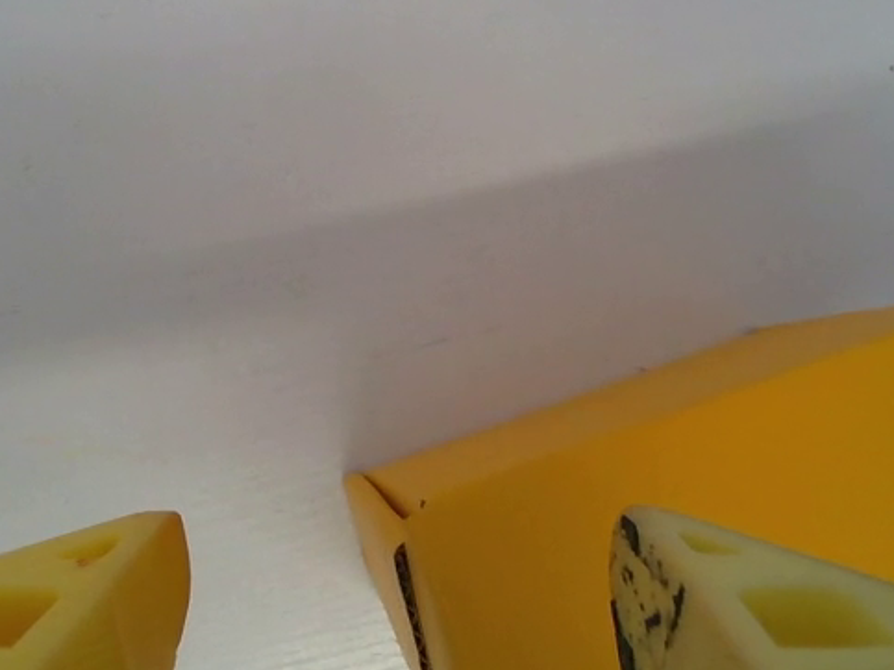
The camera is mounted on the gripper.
How far in front of the tool tip does the box at (830, 439) sit along the gripper's axis, ignoring sideways offset? No need to be exact. Answer in a sentence.
Answer:
Along the tool axis, the box at (830, 439) sits beyond the tool tip by 0.06 meters.
Tell me the sideways offset of the box at (830, 439) relative to the end effector. No need to be exact. Answer in a sentence.
Answer:
Compared with the fingertips, the box at (830, 439) sits off to the side by 0.09 meters to the right.
